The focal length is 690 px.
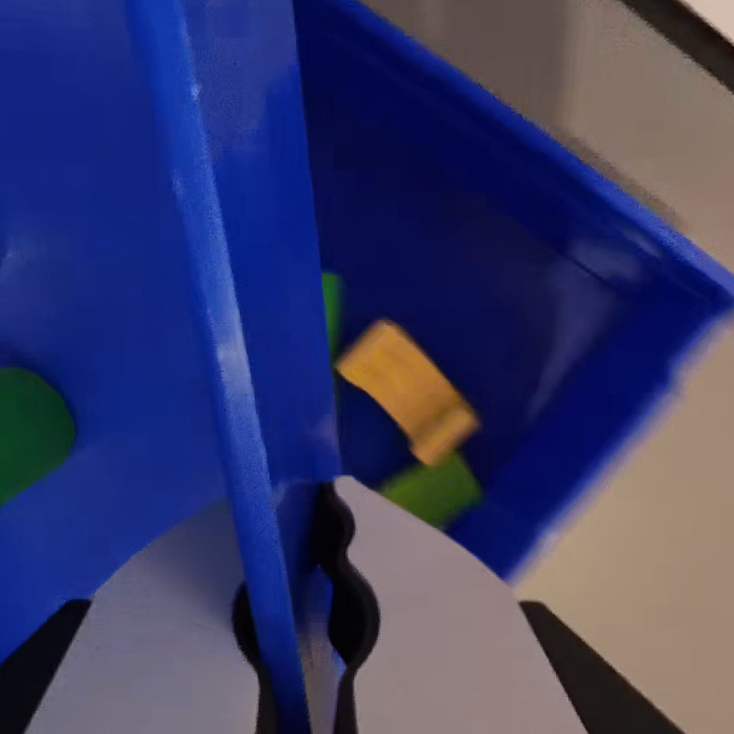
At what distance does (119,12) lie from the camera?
0.538 ft

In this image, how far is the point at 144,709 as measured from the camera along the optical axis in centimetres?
7.0

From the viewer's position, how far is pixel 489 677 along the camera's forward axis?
0.258 feet

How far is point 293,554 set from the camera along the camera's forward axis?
9.2cm

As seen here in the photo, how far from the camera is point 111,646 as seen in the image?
0.080m

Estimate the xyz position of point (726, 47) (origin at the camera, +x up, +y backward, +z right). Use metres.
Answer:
(0.118, -0.324, 0.141)

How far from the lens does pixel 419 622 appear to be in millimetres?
87

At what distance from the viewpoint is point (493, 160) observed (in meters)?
0.282

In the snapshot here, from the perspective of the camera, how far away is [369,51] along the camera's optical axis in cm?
26.5

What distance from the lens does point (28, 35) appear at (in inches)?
6.63
